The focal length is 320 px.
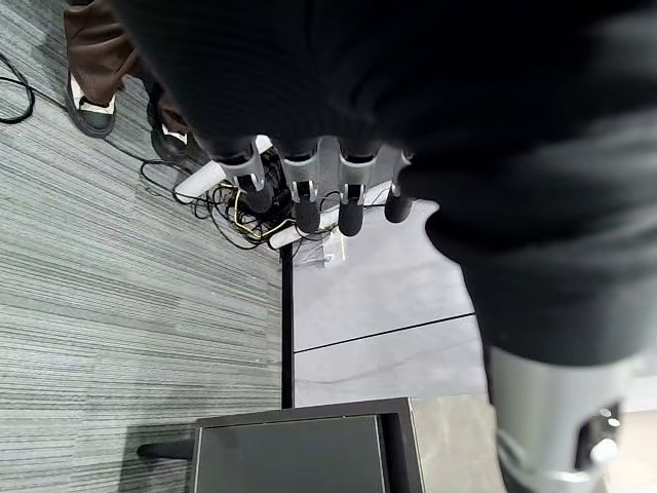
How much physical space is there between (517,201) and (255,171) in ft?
0.338

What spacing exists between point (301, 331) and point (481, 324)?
3.063 ft

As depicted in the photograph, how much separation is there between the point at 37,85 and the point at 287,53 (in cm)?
90.2

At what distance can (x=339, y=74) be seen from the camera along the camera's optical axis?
2.08 inches

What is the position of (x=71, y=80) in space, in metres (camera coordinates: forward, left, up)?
(0.638, 0.528, 0.374)

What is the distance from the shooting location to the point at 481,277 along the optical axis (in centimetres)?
6.4

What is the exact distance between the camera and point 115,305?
663mm

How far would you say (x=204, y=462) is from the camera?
19.43 inches

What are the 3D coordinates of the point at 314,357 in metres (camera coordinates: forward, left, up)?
(0.931, 0.056, -0.271)

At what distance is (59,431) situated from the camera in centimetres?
53.2

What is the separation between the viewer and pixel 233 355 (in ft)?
2.841

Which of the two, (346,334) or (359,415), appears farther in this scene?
(346,334)

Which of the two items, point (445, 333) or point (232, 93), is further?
point (445, 333)

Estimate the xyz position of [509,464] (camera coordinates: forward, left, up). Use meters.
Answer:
(0.093, -0.051, -0.058)

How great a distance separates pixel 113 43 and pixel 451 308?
2.956ft

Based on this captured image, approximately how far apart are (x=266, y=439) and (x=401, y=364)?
448mm

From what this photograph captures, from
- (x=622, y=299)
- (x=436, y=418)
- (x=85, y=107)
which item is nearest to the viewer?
(x=622, y=299)

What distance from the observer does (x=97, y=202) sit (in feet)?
2.245

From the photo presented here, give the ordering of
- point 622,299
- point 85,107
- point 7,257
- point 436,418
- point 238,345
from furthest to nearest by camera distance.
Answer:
point 238,345
point 85,107
point 7,257
point 436,418
point 622,299

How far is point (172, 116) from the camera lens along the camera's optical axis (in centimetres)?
81.4

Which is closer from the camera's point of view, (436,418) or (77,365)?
(436,418)

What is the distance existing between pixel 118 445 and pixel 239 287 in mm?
459

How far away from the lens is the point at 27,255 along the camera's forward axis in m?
0.563
